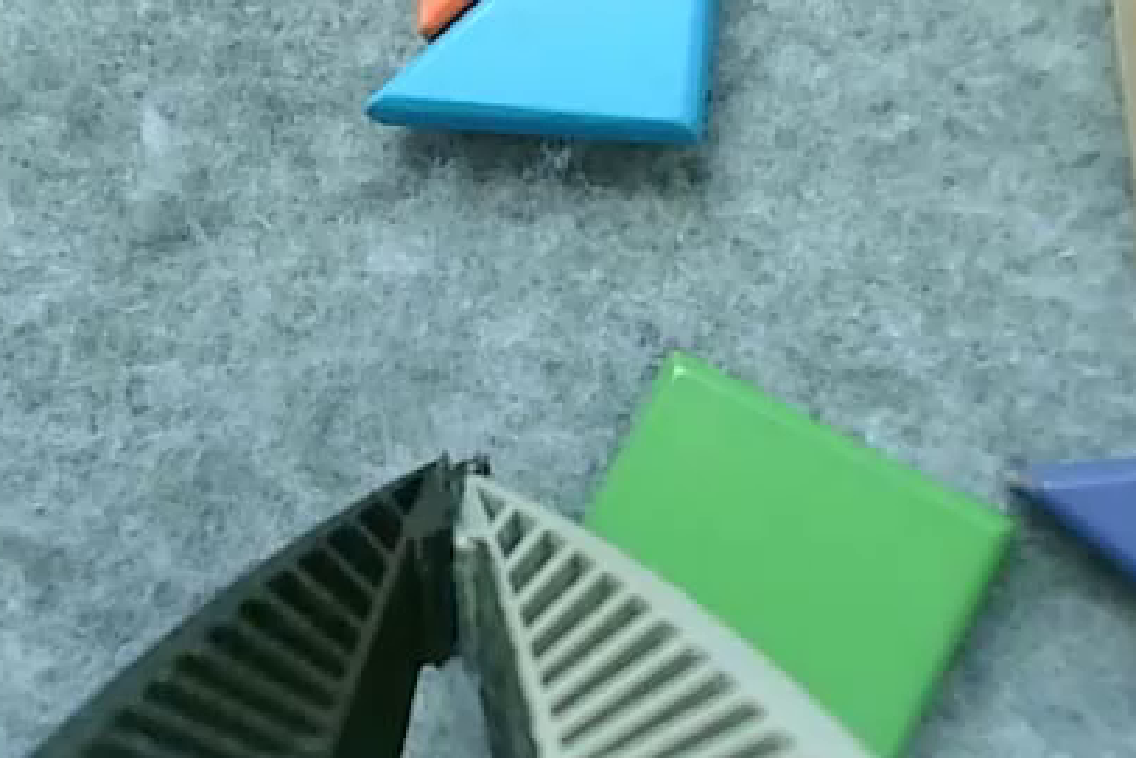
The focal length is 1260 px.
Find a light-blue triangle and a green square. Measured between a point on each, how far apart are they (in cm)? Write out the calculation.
Light-blue triangle: pixel (591, 40), depth ≈ 12.5 cm
Green square: pixel (852, 566), depth ≈ 11.8 cm
Difference in the image plane ≈ 5.6 cm
Depth difference = 12.5 - 11.8 = 0.7 cm
Total distance = sqrt(difference in the image plane^2 + depth difference^2) = sqrt(5.6^2 + 0.7^2) = 5.6 cm
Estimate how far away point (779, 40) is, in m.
0.130
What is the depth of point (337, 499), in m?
0.137
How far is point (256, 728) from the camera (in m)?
0.092
